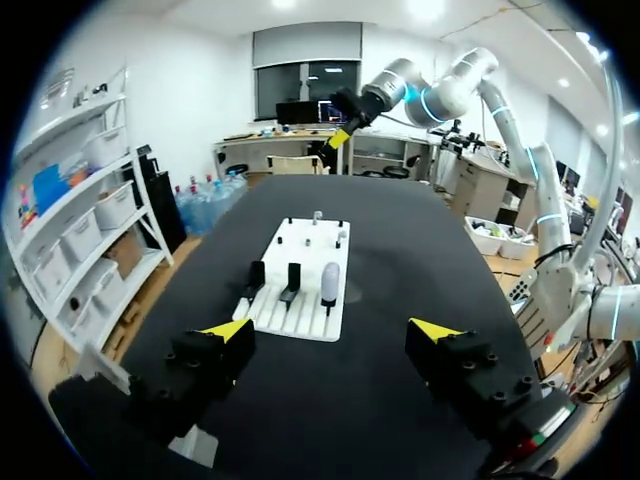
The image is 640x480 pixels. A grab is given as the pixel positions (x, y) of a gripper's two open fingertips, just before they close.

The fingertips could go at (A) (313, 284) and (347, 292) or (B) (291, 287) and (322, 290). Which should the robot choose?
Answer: A

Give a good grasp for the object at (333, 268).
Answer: [[314, 288], [345, 290]]

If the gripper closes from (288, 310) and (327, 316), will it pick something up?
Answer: No

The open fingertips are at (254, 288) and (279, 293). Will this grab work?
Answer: No

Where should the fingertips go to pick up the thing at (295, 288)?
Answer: [[279, 290], [305, 294]]

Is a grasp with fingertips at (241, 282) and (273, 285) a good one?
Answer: Yes

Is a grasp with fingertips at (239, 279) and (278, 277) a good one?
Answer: Yes

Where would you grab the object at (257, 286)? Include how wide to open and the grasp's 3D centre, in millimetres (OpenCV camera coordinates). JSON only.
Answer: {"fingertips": [[241, 280], [271, 288]], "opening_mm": 55, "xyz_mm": [-117, 64, 317]}

